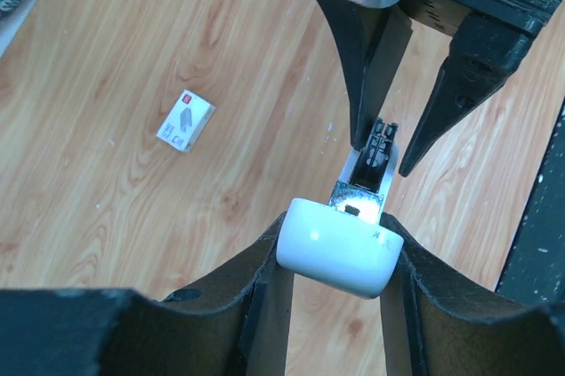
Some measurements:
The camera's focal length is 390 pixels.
To grasp the small white box, the gripper must open about 0.035 metres.
Lengthwise, the small white box comes in at around 0.054 metres.
